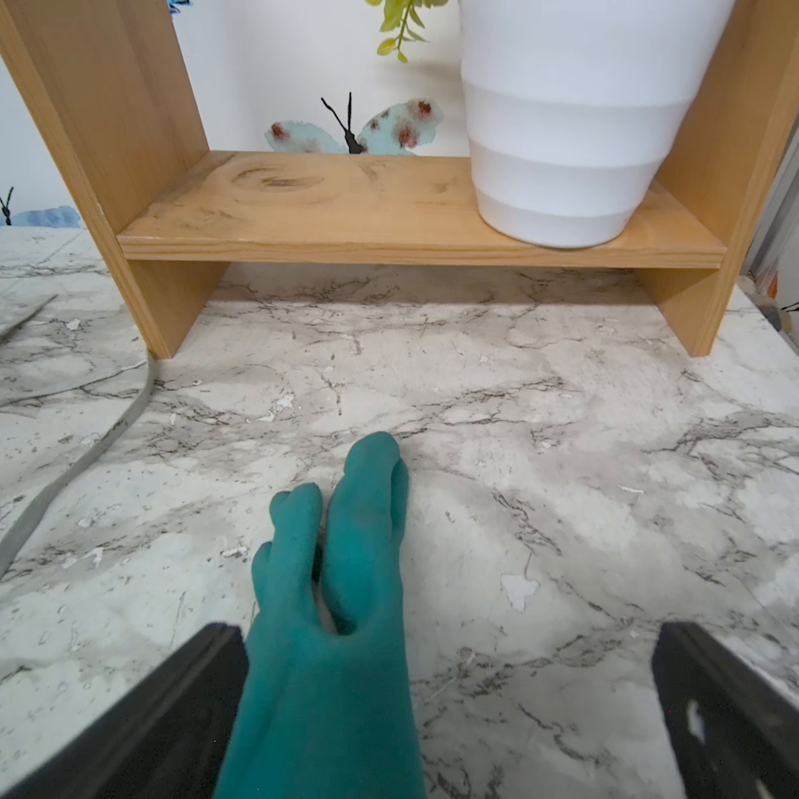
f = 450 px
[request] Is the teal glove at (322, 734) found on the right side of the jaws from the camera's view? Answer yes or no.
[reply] no
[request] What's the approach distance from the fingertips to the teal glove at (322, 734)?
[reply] approximately 7mm
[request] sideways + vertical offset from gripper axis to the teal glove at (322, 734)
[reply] left 32mm; down 41mm
